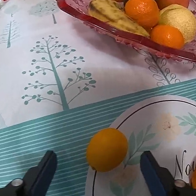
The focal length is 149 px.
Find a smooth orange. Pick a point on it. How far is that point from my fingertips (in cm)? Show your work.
Where the fingertips would meet: at (96, 154), depth ≈ 13.1 cm
Smooth orange: at (106, 149), depth ≈ 10.8 cm
Ahead = object depth − fingertip depth = 10.8 − 13.1 = -2.3 cm
Right of the fingertips ≈ 0.8 cm
Down from the fingertips ≈ -0.9 cm
Total distance = √(ahead² + right² + down²) = √((-2.3)² + 0.8² + (-0.9)²) = 2.6 cm
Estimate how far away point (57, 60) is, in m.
0.173
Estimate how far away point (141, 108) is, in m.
0.153
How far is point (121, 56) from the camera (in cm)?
18.1
